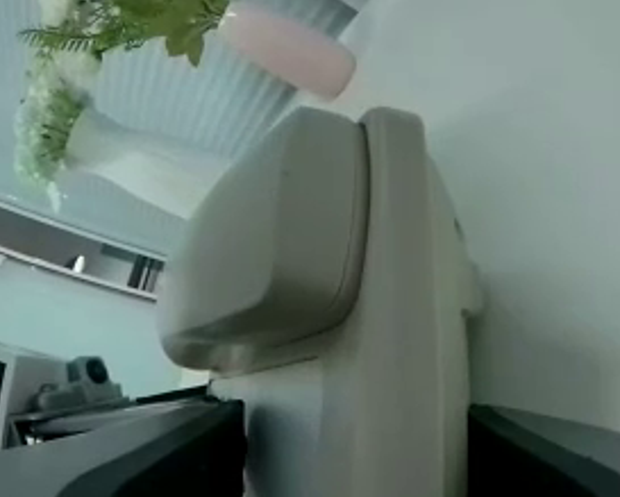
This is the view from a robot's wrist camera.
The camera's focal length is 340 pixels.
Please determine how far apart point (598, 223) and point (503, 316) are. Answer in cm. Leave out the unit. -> 4.5
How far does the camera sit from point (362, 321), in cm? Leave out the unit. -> 6.1
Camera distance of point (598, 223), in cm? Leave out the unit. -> 8.4
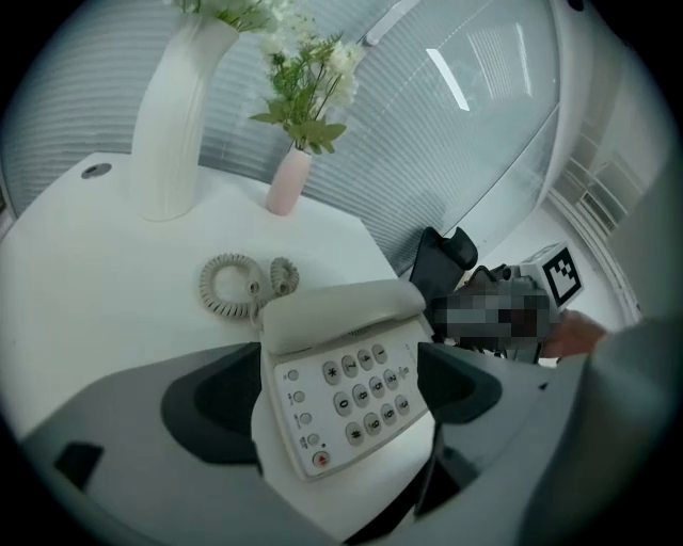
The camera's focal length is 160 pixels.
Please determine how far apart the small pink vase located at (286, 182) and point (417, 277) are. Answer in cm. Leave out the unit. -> 78.4
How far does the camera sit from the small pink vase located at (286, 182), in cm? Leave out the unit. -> 24.9
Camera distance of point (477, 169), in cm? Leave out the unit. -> 59.3
